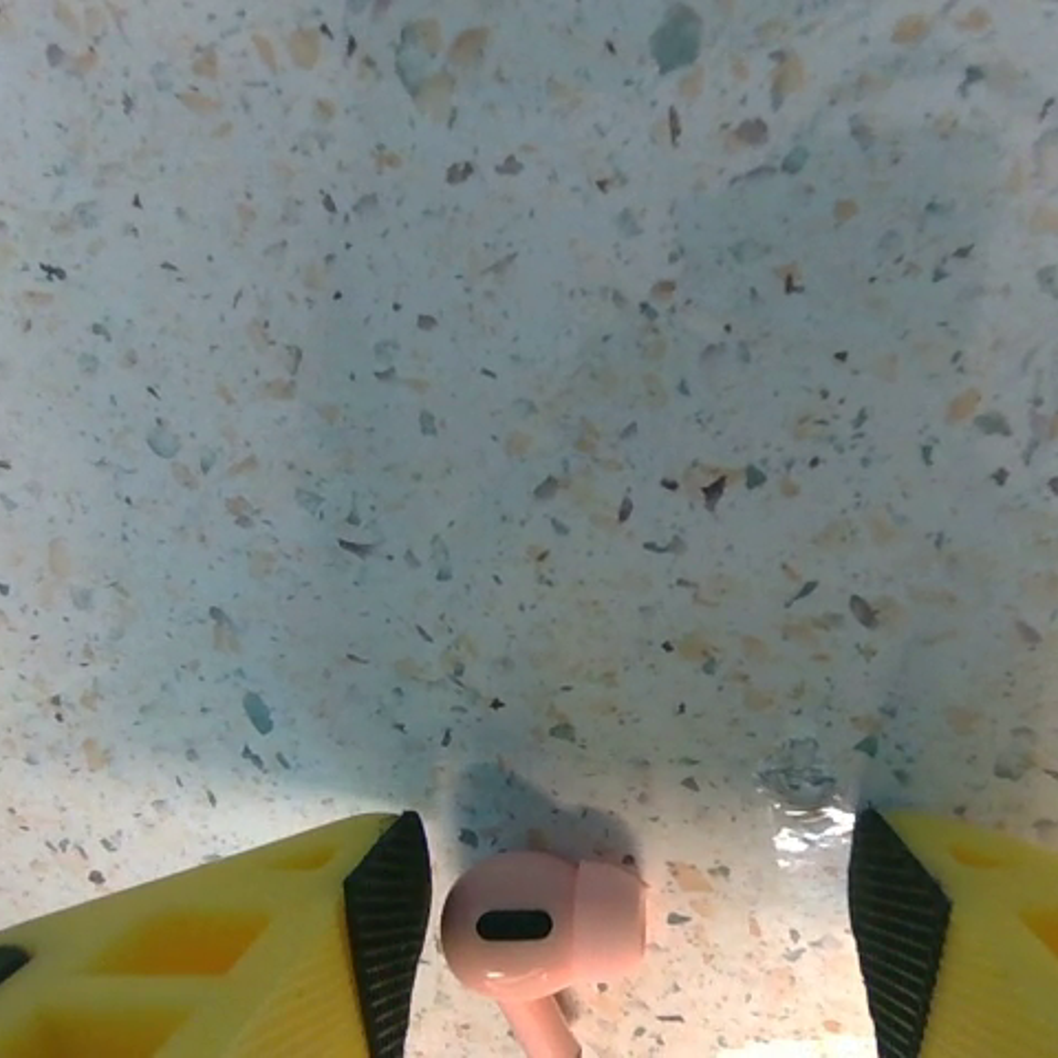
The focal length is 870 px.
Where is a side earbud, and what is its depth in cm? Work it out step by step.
Pixel: (536, 924)
Edge pixels: (457, 884), (602, 980)
Span in pixels = √((602 - 457)² + (980 - 884)²) = 174 px
Real span ≈ 1.9 cm
Distance = focal length × real span / span in pixels = 870 × 1.9 / 174 = 9.5 cm
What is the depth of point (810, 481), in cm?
8.2
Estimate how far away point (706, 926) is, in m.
0.100
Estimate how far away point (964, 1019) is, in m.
0.064
